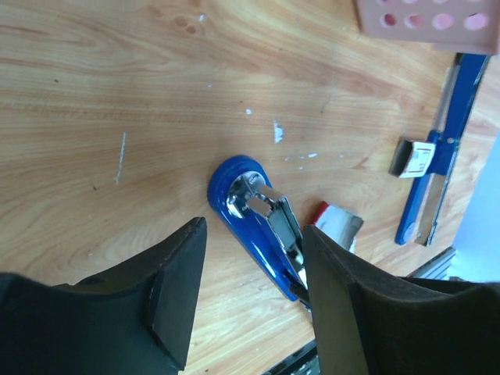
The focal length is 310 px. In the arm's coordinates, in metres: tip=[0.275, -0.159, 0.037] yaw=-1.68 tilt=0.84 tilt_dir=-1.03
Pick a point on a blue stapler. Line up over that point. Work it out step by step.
Blue stapler: pixel (258, 214)
Going straight down, the gripper lands at: (221, 208)
Error right in the image ≈ 0.019 m
Error up in the image ≈ -0.005 m
Image right, in the arm's axes = (cos(yaw), sin(yaw)) = (cos(-1.68), sin(-1.68)) = (-0.109, -0.994)
Image up, in the arm's axes = (-sin(yaw), cos(yaw)) = (0.994, -0.109)
Move = error right * image right + error up * image up = 0.019 * (-0.109, -0.994) + (-0.005) * (0.994, -0.109) = (-0.007, -0.018) m
Target = tip + move = (0.275, -0.159) + (-0.007, -0.018) = (0.268, -0.177) m
Distance to move = sqrt((-0.007)^2 + (-0.018)^2) = 0.019 m
Lined up before moving (within 0.02 m)? 0.019 < 0.02, so yes
